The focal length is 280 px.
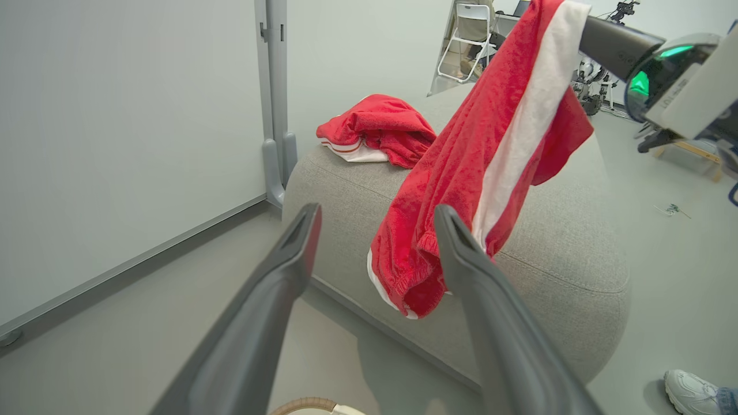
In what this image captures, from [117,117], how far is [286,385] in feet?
1.738

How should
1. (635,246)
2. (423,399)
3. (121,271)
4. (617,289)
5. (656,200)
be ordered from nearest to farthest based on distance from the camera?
(617,289), (423,399), (121,271), (635,246), (656,200)

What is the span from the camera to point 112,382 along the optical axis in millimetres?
436

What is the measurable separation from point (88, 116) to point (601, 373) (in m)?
1.038

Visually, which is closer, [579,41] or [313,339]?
[579,41]

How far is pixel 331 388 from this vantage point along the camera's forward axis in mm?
483

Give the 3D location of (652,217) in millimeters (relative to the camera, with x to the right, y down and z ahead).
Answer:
(1172, 75, 1108)

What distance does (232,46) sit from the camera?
0.551m

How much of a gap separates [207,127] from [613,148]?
223.1cm

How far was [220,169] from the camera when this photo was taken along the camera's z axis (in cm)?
64.3

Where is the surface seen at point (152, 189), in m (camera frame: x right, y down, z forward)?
(-0.419, -0.018, 0.533)

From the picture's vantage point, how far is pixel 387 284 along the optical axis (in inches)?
12.39

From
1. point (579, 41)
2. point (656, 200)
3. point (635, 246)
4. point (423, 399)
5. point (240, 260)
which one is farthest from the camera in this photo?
point (656, 200)

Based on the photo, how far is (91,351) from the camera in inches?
18.40

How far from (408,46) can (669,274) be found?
1.176 meters

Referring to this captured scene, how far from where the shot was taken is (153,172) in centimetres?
52.3

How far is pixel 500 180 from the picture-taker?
0.201 meters

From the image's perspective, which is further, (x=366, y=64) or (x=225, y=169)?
(x=366, y=64)

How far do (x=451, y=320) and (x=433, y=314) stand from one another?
0.084ft

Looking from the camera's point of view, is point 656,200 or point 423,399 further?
point 656,200

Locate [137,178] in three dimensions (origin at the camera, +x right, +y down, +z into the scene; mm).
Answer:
(-425, -37, 503)

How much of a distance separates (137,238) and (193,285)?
0.149 m

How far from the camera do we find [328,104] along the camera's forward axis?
858mm
